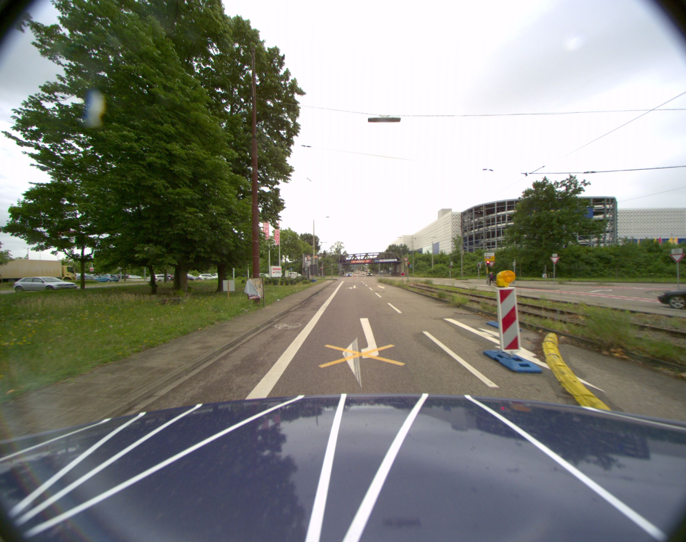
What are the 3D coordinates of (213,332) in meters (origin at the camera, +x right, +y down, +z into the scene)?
(-3.55, 1.60, 6.52)

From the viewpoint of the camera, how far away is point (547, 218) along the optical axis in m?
47.7

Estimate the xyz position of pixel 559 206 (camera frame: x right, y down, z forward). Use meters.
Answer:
(45.31, -14.10, 50.62)

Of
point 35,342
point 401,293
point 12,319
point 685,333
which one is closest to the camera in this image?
point 35,342

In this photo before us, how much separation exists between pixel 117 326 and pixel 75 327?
81cm

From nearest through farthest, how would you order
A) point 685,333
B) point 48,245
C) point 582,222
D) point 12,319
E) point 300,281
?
point 685,333 → point 12,319 → point 48,245 → point 300,281 → point 582,222

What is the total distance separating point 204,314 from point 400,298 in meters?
10.7

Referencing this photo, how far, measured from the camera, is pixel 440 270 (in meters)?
63.5

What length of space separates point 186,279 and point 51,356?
11210 mm

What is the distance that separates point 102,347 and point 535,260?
242 feet

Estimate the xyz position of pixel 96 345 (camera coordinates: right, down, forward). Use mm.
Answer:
(-4997, 1440, 4864)

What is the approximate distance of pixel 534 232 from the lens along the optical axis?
5118 cm

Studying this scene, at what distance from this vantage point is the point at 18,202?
63.7ft

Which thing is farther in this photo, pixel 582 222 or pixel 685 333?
pixel 582 222

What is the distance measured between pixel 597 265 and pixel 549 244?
1150 cm

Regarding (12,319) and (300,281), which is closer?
(12,319)

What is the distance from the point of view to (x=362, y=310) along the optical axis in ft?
34.8

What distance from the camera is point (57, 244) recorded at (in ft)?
65.0

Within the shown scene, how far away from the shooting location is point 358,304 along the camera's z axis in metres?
12.5

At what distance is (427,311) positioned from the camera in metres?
10.1

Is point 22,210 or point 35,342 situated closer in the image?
point 35,342

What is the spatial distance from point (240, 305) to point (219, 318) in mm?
2045

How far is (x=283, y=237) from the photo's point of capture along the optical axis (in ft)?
195
